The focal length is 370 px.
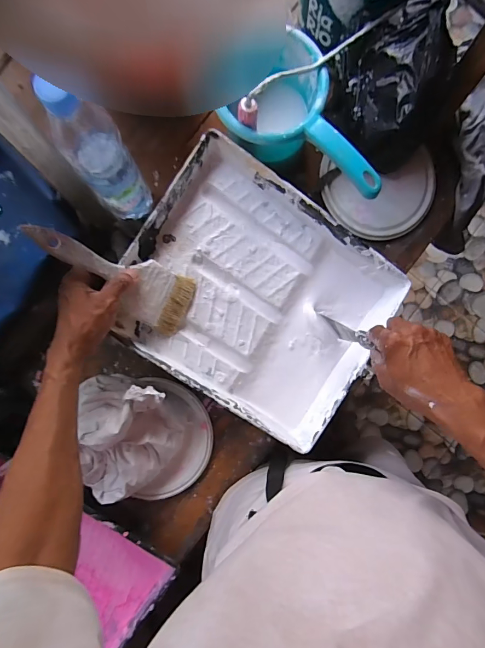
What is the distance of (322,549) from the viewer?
275mm

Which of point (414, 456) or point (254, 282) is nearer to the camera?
point (254, 282)

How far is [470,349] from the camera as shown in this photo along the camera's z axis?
51.89 inches

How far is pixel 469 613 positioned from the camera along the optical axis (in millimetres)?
223

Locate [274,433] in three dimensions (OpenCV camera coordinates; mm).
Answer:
(46, 155, 492)

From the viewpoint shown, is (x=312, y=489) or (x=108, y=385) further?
(x=108, y=385)

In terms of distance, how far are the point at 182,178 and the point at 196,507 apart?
474mm

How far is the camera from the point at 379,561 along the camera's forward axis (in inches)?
10.01

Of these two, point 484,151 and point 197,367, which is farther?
point 484,151

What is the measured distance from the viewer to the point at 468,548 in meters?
0.276

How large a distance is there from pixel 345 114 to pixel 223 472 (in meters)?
0.558

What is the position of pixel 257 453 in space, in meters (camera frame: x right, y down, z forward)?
(0.025, 0.210, 0.565)

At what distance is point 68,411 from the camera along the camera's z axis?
38.4 cm

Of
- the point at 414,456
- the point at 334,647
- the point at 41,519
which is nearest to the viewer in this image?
the point at 334,647

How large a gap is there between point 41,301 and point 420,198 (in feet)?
1.970

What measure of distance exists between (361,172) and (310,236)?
0.356 ft

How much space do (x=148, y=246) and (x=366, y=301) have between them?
32.7 centimetres

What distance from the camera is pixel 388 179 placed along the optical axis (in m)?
0.593

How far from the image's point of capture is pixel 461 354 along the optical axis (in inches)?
52.27

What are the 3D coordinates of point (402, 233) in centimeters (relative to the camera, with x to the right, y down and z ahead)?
(25.9, -14.1, 59.5)

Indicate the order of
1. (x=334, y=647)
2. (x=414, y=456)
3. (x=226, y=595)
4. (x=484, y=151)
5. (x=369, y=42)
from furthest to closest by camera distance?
(x=414, y=456)
(x=484, y=151)
(x=369, y=42)
(x=226, y=595)
(x=334, y=647)

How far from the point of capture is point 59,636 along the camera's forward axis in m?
0.218

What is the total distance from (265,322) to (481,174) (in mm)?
410
